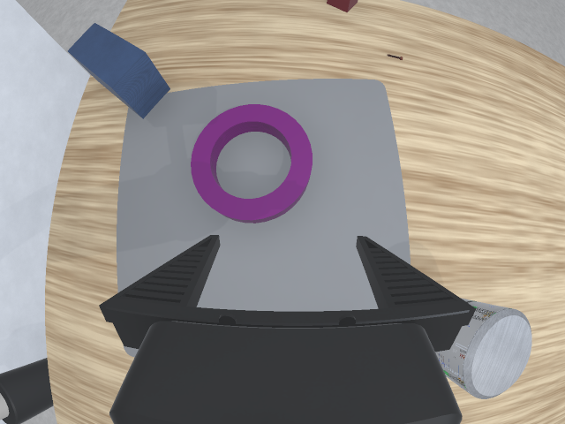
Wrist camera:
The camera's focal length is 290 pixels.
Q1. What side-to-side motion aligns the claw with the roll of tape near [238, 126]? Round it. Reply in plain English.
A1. From here, 5 centimetres left.

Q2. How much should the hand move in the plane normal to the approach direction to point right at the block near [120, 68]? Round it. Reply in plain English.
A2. You'd go 16 centimetres left and 11 centimetres up.

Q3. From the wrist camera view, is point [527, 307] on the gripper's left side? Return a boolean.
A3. false

